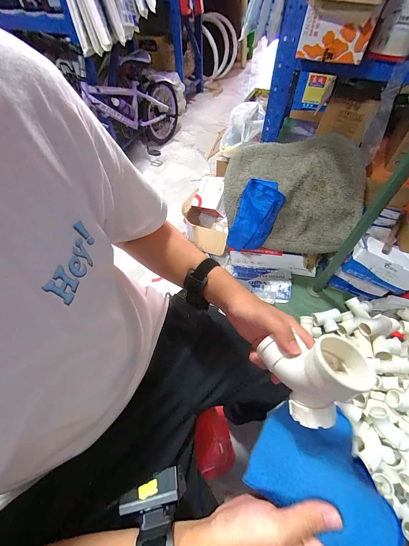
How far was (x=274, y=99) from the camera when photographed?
96.8 cm

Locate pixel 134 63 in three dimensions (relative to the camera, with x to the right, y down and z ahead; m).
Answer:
(-0.411, -1.238, 1.406)

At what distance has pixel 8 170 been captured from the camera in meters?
0.16

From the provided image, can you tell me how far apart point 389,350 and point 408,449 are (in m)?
0.30

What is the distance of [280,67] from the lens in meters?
0.86

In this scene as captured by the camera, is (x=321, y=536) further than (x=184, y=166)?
No

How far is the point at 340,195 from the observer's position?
2.902ft

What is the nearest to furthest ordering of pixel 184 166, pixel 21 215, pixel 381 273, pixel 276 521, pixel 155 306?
pixel 21 215 < pixel 276 521 < pixel 155 306 < pixel 381 273 < pixel 184 166

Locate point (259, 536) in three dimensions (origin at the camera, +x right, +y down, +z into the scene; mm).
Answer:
(49, 231, 209)

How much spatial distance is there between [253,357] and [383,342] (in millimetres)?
854

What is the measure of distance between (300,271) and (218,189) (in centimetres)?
59.0

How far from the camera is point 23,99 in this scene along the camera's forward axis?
0.16 metres

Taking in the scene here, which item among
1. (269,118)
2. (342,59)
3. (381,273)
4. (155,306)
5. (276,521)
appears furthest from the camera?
(269,118)

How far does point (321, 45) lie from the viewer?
0.69 meters

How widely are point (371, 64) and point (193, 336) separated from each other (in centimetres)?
101.4

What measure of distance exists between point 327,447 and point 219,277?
0.24m

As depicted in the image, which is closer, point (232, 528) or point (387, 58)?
point (232, 528)

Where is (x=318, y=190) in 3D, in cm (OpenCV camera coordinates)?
(43.0, -31.1, 90.0)

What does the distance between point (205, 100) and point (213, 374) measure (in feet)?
8.60

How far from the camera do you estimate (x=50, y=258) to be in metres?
0.20

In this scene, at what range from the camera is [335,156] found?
87.7 centimetres

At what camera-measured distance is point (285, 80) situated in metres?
0.87

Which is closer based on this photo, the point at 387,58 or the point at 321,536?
the point at 321,536
